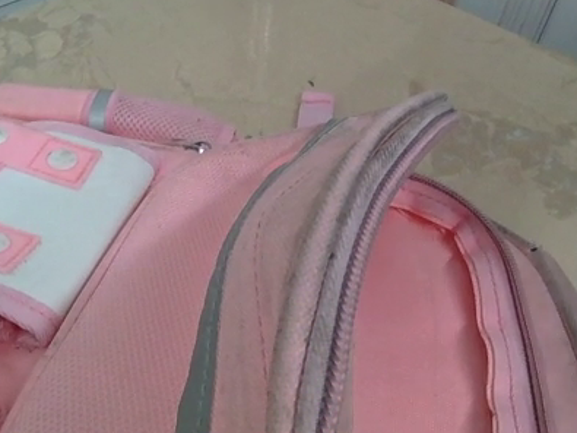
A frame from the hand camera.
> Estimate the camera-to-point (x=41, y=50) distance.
469 millimeters
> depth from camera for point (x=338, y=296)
73 millimeters
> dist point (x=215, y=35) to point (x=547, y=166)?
297 millimeters
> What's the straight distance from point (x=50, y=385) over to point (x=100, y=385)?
16 millimeters
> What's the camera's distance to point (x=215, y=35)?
510 millimeters
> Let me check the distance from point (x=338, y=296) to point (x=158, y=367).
128 millimeters
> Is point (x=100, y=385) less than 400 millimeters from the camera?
yes
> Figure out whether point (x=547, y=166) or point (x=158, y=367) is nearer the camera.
point (x=158, y=367)
